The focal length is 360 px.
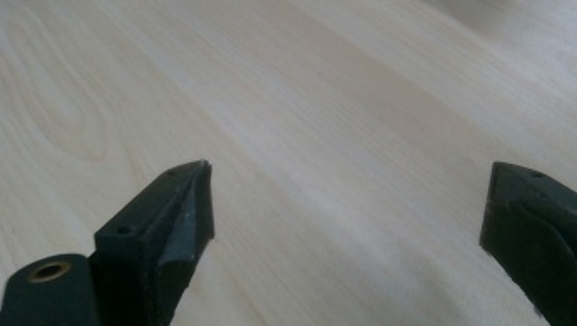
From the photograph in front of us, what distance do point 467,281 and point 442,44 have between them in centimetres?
11.7

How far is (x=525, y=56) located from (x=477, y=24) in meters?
0.030

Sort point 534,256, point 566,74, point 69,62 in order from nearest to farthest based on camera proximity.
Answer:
point 534,256 < point 566,74 < point 69,62

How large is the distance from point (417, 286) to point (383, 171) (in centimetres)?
4.7

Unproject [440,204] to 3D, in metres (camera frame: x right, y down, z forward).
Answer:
(0.060, 0.017, 0.140)

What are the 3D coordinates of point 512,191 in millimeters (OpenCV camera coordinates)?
(52, 7, 81)

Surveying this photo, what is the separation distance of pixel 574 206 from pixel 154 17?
219 millimetres

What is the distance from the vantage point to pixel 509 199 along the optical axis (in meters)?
0.081

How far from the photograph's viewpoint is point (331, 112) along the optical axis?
16.7 cm

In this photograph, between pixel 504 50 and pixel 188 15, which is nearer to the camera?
pixel 504 50

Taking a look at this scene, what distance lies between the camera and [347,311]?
12.7cm

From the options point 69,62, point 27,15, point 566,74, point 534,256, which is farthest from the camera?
point 27,15

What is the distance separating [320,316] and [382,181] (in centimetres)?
5.8

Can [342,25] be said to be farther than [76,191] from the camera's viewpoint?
Yes

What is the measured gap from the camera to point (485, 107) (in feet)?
0.521

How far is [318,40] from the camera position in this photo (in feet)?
0.623

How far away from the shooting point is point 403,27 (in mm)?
188

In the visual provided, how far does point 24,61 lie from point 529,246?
0.817 ft

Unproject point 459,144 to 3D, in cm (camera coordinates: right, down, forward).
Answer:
(7.4, -0.8, 15.2)

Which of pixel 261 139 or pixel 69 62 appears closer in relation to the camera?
pixel 261 139

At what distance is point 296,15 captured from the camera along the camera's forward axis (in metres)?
0.201

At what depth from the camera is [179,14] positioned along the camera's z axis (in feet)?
0.698

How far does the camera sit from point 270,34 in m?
0.197
